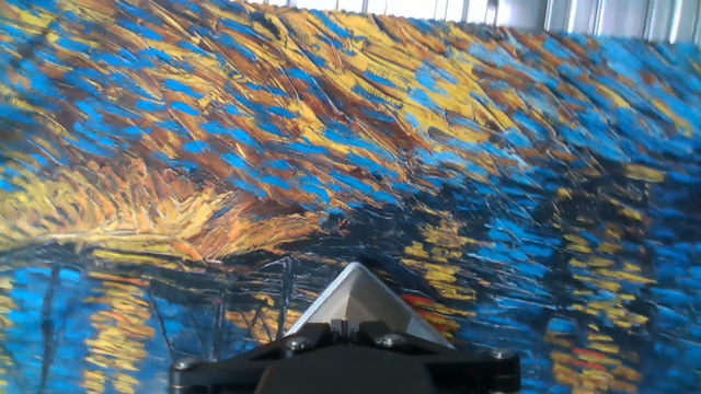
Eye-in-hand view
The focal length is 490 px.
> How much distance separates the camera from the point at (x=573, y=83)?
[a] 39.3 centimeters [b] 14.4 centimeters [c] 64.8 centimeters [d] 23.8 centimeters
[a] 39.3 centimeters
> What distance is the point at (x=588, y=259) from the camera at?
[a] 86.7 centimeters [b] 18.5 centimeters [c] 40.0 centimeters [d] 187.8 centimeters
[c] 40.0 centimeters
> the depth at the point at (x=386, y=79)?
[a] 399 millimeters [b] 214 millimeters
[a] 399 millimeters
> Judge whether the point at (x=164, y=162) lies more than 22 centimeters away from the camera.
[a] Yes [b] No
[a] Yes
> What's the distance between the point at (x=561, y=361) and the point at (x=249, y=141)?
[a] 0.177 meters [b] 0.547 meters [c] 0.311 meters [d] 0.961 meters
[c] 0.311 meters
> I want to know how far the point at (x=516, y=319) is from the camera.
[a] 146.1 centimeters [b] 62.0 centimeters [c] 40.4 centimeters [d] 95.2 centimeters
[c] 40.4 centimeters
